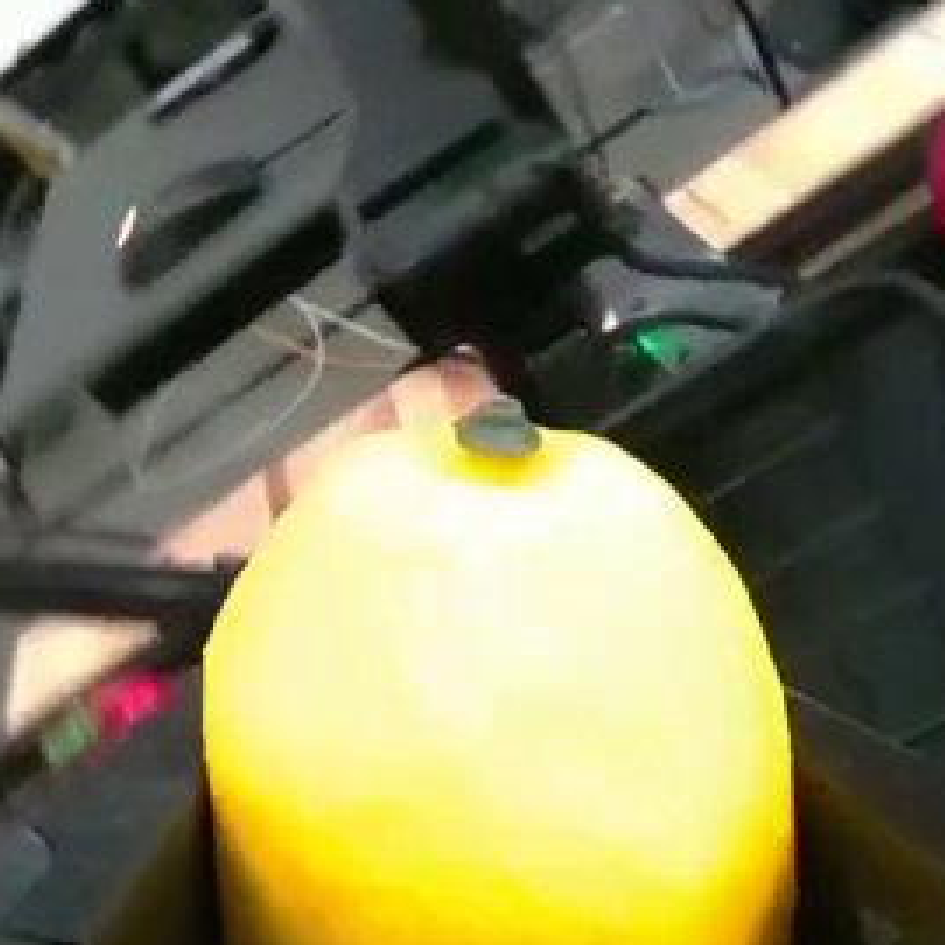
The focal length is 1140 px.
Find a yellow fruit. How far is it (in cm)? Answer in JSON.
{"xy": [495, 701], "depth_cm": 7.5}
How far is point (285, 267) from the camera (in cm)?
82.3
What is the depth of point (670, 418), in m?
0.464
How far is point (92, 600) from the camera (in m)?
0.483
